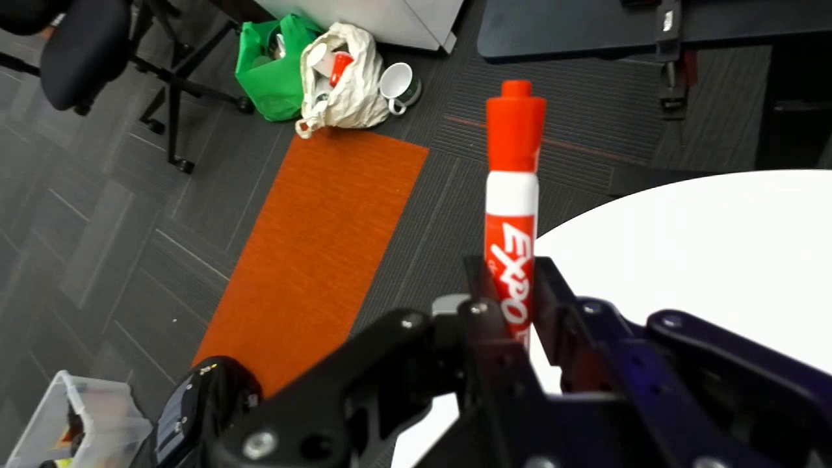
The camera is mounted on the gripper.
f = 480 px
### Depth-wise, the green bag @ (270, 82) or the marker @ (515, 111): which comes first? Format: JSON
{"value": "marker"}

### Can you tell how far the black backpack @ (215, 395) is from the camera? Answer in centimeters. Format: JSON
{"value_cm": 133.2}

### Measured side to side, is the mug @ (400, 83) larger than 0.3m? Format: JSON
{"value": false}

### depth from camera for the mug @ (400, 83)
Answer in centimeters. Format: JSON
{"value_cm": 138.9}

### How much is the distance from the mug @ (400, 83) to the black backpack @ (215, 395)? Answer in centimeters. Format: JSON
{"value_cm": 102.9}

